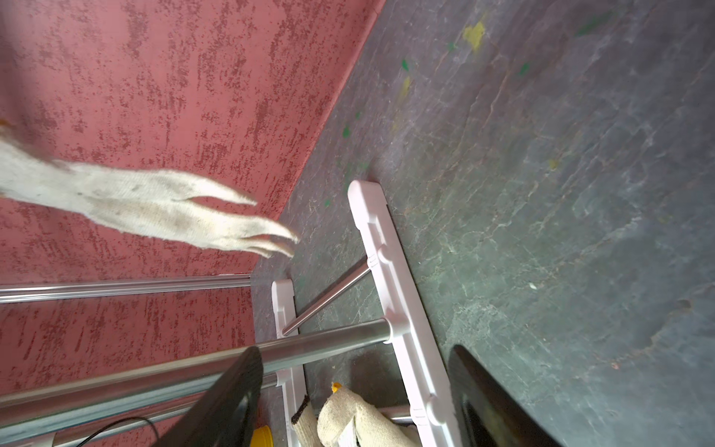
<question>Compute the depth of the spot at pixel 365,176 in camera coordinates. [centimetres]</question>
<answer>42.0 centimetres</answer>
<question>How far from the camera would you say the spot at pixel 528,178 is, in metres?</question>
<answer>0.226 metres</answer>
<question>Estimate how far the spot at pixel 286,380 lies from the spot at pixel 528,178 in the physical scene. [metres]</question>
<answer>0.548 metres</answer>
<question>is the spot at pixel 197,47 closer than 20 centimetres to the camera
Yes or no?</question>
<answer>no</answer>
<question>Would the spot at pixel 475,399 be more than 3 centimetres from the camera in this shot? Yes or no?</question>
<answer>yes</answer>
